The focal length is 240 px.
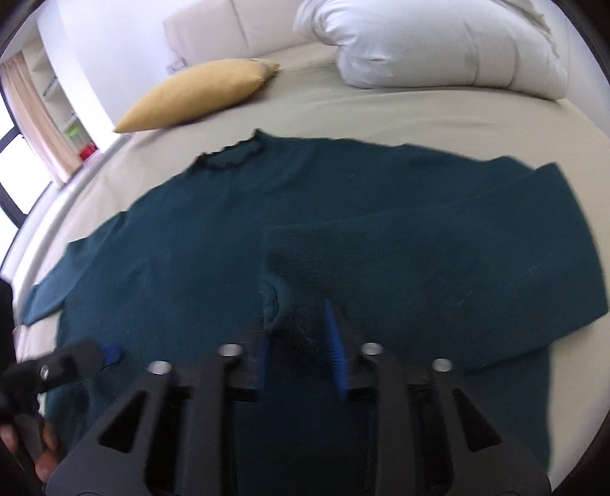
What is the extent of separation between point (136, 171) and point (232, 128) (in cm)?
22.5

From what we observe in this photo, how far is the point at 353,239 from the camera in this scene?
142 mm

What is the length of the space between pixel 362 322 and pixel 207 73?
596mm

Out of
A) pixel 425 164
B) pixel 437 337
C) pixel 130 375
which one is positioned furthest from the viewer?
pixel 425 164

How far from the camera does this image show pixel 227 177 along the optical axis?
22.9cm

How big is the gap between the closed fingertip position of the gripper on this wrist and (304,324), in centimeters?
1.2

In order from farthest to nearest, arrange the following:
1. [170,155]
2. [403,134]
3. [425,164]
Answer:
1. [170,155]
2. [403,134]
3. [425,164]

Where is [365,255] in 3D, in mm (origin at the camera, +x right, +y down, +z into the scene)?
(37, 6, 133)

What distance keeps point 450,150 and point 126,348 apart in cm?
33.5

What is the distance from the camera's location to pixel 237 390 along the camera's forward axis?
0.061m

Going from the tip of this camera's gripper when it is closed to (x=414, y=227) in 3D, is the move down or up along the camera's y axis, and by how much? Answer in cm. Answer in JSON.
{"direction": "up", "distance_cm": 4.7}

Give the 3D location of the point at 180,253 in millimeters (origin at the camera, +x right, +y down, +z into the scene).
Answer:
(-102, 7, 180)

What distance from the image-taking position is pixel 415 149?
7.30 inches

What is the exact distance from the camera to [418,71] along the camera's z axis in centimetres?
24.6

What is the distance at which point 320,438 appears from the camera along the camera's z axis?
80 millimetres

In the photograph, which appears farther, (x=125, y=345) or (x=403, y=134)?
(x=403, y=134)

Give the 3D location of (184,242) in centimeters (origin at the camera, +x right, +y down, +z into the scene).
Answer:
(-10.2, -0.3, 18.7)

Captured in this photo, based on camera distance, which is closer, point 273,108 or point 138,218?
point 138,218

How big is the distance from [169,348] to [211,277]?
0.194ft

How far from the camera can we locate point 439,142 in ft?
0.624

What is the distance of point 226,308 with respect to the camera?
0.451 feet

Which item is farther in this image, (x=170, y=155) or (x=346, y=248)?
(x=170, y=155)

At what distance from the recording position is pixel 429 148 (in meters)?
0.184

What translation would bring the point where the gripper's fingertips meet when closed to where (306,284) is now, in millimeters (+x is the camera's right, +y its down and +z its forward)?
(2, -14, 4)

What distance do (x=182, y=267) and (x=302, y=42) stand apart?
153.6 cm

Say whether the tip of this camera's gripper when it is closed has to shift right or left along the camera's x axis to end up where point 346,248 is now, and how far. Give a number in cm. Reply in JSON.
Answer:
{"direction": "right", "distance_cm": 2.6}

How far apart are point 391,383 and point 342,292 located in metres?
0.068
